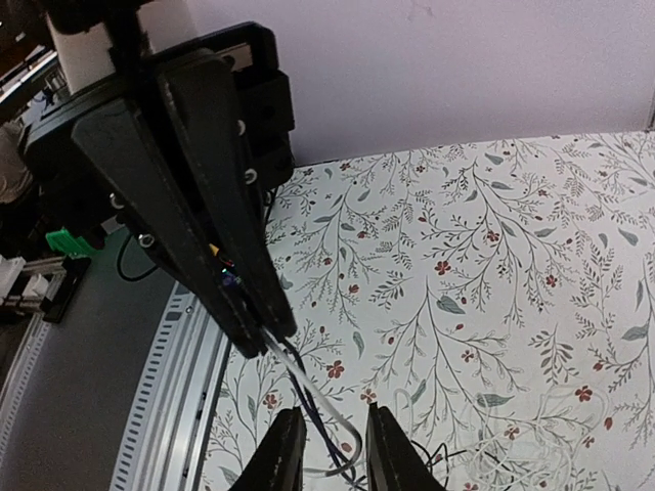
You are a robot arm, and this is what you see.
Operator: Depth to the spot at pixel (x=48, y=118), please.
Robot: I'd say 8.2 cm.
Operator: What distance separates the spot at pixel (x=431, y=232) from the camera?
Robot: Estimated at 41.8 cm.
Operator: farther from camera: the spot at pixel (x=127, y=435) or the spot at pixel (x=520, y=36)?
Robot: I'd go with the spot at pixel (x=520, y=36).
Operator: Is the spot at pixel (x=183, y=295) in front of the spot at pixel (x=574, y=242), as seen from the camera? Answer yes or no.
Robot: no
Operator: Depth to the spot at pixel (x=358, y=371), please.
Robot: 33.3 cm from the camera.
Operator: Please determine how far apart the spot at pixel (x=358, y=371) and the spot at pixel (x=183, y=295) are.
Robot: About 28.3 cm apart.
